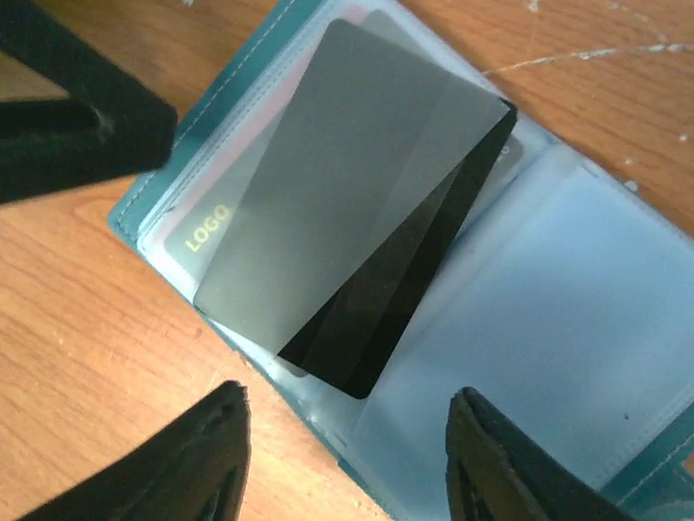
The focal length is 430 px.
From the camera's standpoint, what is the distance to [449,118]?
105 mm

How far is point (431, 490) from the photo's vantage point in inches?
4.14

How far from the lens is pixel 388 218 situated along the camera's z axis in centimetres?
10.8

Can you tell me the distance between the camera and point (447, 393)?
0.106 metres

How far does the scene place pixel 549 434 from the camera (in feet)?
0.331

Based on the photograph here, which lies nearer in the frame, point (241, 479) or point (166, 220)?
point (241, 479)

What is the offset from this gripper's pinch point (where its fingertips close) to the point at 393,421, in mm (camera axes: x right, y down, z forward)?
(10, 9, 13)

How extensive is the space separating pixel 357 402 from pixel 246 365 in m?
0.038

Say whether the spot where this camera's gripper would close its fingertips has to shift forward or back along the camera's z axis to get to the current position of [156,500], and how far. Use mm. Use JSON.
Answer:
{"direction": "back", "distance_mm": 43}

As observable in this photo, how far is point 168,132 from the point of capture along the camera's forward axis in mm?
97

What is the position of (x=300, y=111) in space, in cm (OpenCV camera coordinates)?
(-1.2, -3.9, 11.1)

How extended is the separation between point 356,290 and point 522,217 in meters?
0.045

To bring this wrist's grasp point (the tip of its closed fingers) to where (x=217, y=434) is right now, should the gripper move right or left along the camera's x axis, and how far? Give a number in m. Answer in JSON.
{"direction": "left", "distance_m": 0.024}

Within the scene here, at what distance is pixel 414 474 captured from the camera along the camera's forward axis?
10.6cm

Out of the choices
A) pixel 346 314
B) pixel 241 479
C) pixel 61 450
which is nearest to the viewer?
pixel 241 479

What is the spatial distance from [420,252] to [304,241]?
3.0cm

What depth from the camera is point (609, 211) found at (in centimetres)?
10.1

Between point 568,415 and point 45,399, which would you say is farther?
point 45,399

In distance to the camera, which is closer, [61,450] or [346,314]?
[346,314]

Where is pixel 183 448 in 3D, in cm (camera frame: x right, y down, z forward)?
(-2.4, 2.8, 6.2)

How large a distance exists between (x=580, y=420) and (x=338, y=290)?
0.066 meters

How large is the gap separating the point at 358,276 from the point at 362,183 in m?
0.024

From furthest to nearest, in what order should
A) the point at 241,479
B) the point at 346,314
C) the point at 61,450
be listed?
the point at 61,450 → the point at 346,314 → the point at 241,479

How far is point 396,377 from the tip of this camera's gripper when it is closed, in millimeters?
18

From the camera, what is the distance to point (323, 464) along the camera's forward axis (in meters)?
0.123

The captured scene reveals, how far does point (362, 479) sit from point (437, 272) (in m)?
0.057

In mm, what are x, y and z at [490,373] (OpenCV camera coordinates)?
(36, 29, 105)
